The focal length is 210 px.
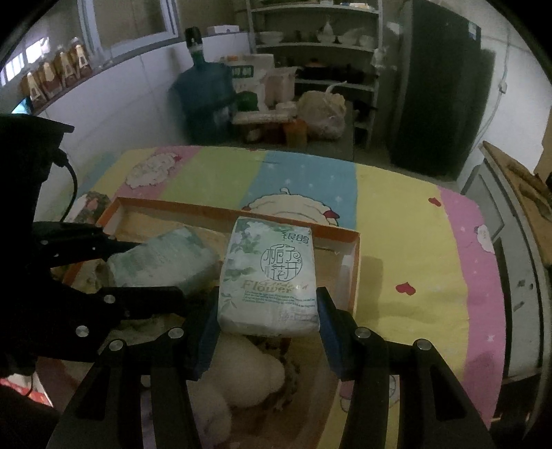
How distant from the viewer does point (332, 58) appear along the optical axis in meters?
1.257

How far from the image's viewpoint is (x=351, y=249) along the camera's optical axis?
0.169 m

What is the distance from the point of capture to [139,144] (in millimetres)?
673

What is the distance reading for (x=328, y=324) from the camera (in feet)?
0.279

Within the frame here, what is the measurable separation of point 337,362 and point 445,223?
23.0 cm

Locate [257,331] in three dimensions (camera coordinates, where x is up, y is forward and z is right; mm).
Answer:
(-46, 96, -7)

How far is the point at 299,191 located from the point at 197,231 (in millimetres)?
122

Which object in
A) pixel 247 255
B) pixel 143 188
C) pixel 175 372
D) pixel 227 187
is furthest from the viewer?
pixel 143 188

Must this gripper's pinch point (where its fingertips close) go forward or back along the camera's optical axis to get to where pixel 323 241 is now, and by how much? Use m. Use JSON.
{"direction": "forward", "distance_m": 0.048}

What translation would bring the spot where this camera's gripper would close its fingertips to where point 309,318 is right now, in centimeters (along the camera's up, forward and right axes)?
(-0.4, -3.0, 1.8)

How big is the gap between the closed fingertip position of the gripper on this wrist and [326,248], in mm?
75

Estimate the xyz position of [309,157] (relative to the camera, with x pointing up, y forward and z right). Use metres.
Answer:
(0.110, 0.282, 0.053)

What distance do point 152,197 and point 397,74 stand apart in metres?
1.900

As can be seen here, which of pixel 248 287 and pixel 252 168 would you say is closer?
pixel 248 287

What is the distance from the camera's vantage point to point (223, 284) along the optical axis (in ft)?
0.361

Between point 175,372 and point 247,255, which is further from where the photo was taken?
point 247,255

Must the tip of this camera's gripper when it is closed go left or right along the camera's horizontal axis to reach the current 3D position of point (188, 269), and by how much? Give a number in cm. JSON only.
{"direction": "left", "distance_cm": 5.5}

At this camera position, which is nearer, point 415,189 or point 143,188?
point 415,189

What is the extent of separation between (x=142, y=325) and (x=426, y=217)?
0.949 ft

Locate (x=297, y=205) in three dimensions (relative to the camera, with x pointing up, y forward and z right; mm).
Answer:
(32, 227, 28)

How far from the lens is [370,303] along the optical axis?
0.154 meters

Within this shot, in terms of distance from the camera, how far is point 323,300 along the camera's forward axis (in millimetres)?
101

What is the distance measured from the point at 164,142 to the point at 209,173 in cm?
73.1

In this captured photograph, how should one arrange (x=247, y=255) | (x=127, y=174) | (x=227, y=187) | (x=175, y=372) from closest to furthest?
(x=175, y=372) < (x=247, y=255) < (x=227, y=187) < (x=127, y=174)

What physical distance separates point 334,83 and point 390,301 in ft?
5.548

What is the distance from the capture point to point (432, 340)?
12.4cm

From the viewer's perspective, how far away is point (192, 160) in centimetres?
31.2
